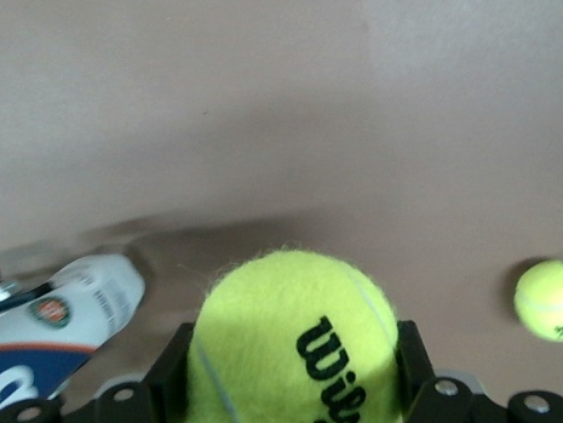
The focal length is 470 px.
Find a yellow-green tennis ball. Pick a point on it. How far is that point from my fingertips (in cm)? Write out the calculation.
Where the fingertips would meet: pixel (297, 339), depth ≈ 16.4 cm
Yellow-green tennis ball: pixel (294, 370), depth ≈ 12.3 cm
Forward = object depth - fingertip depth = 12.3 - 16.4 = -4.1 cm
Right of the fingertips ≈ 0.2 cm
Down from the fingertips ≈ -0.7 cm
Total distance = sqrt(forward^2 + right^2 + down^2) = sqrt((-4.1)^2 + 0.2^2 + (-0.7)^2) = 4.2 cm
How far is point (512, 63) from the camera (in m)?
0.406
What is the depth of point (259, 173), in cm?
44.0
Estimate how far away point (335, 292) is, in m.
0.137
